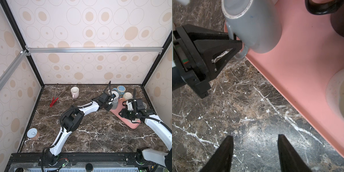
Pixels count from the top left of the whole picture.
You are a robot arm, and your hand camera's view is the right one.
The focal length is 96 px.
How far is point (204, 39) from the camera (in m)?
0.132
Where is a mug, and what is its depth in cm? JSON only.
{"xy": [252, 25], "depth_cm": 13.7}
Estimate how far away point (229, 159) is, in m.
0.090
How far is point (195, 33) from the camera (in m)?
0.136
